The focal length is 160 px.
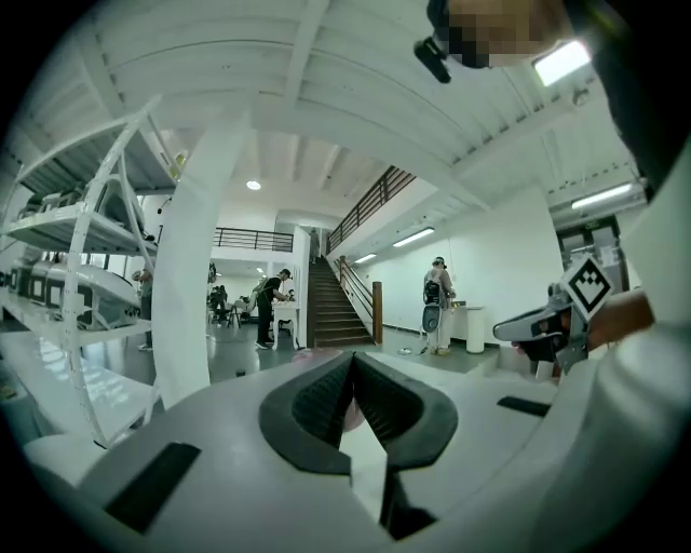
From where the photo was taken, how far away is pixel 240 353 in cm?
224.6

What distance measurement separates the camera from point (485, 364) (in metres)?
1.667

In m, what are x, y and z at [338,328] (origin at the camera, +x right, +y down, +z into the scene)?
(-0.231, 1.142, 3.302)

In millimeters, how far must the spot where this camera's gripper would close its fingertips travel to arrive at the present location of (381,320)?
3273

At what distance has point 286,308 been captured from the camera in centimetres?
272.8

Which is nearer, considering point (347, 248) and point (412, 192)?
point (412, 192)

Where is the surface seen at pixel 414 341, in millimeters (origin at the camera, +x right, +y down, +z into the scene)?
(1335, 1399, 3101)

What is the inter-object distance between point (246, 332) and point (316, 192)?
6.538 m

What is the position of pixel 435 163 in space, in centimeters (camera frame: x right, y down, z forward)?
(104.7, -135.1, 161.9)

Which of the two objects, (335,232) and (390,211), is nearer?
(390,211)

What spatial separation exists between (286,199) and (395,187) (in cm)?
552.6

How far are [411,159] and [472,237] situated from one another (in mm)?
2030

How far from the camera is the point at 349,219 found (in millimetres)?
5107

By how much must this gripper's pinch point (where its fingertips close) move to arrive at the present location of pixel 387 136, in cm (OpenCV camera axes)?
(37.6, -146.7, 124.0)

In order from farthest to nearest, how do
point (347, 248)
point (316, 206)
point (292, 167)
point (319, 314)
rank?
point (316, 206) > point (292, 167) > point (347, 248) > point (319, 314)

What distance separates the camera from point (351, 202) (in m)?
7.875

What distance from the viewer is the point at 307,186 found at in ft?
22.956

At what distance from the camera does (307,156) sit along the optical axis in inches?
209.85

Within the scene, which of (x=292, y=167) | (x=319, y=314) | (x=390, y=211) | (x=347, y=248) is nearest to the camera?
(x=390, y=211)

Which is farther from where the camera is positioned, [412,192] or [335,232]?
[335,232]

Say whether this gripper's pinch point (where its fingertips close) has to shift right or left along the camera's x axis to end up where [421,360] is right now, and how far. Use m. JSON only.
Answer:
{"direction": "right", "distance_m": 1.046}

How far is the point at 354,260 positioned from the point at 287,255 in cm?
273.3

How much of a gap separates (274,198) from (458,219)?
697.0 centimetres

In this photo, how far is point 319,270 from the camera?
5.776 metres

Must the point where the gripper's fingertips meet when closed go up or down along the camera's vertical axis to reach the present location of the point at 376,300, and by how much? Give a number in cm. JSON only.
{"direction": "down", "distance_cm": 47.8}

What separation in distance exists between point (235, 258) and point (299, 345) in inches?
191.45

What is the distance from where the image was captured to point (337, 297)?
4457 mm
